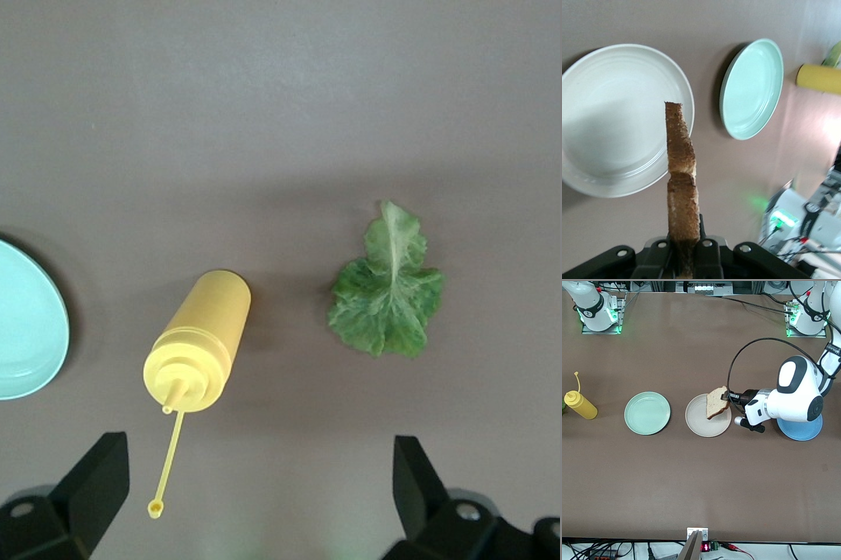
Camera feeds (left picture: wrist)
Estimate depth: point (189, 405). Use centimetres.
33.6 cm
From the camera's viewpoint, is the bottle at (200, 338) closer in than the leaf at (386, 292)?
yes
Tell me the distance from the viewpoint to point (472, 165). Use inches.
17.0 in
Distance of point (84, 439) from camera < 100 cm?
yes
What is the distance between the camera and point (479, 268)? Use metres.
0.467 m
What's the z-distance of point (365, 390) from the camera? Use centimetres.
52.3 cm
